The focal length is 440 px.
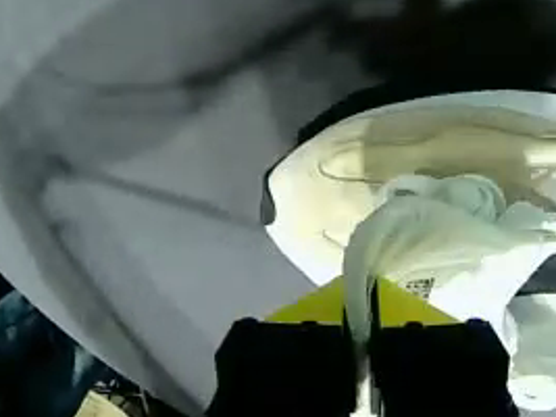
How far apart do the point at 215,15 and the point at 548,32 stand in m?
0.176

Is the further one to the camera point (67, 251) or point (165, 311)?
point (67, 251)

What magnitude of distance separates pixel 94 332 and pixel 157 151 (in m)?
0.268

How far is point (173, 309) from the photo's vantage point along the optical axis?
35.1 centimetres

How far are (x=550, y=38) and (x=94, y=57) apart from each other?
0.963 ft

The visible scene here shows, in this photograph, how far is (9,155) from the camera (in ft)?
1.360

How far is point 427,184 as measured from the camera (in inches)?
5.82

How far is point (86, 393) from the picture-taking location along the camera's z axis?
3.925ft

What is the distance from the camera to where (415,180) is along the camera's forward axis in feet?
0.501

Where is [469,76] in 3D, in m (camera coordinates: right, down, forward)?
(0.086, -0.059, 0.180)

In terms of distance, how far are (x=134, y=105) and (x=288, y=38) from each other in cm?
12.8

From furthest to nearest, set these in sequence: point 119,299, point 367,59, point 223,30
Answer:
point 119,299
point 223,30
point 367,59

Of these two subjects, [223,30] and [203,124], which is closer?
[223,30]

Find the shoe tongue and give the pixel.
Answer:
[417, 224]

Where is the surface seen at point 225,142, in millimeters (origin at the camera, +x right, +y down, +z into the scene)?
(-31, -38, 260)

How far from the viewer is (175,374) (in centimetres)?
39.7

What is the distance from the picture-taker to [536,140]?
0.138m

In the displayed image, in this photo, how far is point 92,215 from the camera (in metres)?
0.360
